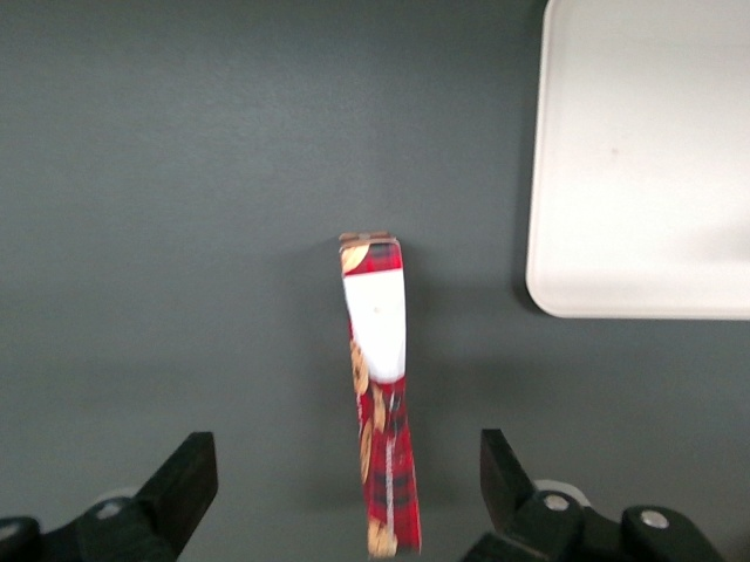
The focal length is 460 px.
Q1. For the fingers to point straight at the tray at (633, 153), how much horizontal and vertical travel is needed (inches)? A rough figure will do.
A1. 9 inches to the right, 5 inches up

Q2. From the tips of the fingers, how far is it to the red cookie box at (377, 404) (inches)? A rough figure will do.
A2. 6 inches

Q3. How far does the hand need to go straight ahead to be even with the tray at (633, 153) (inches)? A rough figure will do.
A3. 9 inches

